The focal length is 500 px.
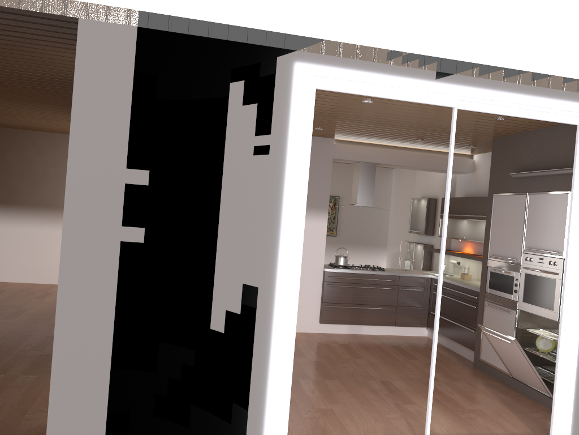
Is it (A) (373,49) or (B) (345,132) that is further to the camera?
(B) (345,132)

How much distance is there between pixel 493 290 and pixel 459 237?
1444 mm

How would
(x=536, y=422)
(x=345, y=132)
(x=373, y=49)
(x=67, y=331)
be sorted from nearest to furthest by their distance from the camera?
1. (x=67, y=331)
2. (x=373, y=49)
3. (x=536, y=422)
4. (x=345, y=132)

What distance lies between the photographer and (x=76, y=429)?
309 cm

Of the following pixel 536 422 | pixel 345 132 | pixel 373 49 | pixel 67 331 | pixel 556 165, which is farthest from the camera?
pixel 345 132

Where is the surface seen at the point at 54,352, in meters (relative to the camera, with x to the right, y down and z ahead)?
(-1.43, 0.82, 3.05)

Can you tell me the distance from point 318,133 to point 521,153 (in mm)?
2474

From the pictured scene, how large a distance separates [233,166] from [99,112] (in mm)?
873

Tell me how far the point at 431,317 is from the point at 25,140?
292 inches

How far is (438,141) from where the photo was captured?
644 centimetres

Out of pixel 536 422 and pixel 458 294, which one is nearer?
pixel 536 422

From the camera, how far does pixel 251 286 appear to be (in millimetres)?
3279

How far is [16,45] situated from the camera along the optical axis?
3.70 m

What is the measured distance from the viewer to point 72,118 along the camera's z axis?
3032 millimetres

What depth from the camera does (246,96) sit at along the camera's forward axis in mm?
3241

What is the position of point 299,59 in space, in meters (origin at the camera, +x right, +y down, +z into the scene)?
(0.07, -1.04, 3.30)

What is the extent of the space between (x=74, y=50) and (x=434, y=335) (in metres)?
3.37

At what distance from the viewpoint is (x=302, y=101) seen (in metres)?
3.32

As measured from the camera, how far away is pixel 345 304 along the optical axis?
696 cm

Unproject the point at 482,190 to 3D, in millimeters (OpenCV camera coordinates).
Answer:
(2735, -388, 7103)

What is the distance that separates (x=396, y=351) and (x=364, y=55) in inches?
163

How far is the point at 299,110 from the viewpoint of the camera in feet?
10.9

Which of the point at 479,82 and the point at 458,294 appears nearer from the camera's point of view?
the point at 479,82
